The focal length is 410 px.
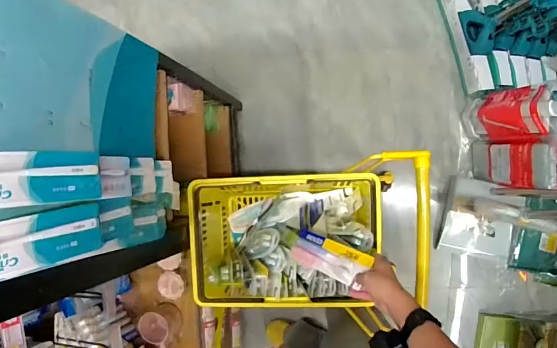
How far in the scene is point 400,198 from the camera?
4.550ft

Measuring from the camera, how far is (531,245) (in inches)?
51.54

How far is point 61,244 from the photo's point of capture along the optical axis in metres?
0.426

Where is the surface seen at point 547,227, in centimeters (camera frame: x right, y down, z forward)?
(78.1, 11.0, 97.5)

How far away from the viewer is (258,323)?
4.886 feet

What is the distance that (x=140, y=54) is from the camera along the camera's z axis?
72.2cm

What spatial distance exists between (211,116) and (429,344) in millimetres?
970

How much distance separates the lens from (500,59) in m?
1.216

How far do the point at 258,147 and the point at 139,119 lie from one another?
0.764 metres

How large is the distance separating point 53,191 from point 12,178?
0.059m

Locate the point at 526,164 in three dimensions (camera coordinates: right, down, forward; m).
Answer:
(0.687, -0.054, 0.969)

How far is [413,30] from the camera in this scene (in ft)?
4.396

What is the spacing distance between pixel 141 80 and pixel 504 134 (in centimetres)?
97.3

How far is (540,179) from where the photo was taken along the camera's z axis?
2.970ft

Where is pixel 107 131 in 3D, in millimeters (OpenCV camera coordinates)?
(-270, -74, 611)

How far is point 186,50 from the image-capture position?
148.9cm
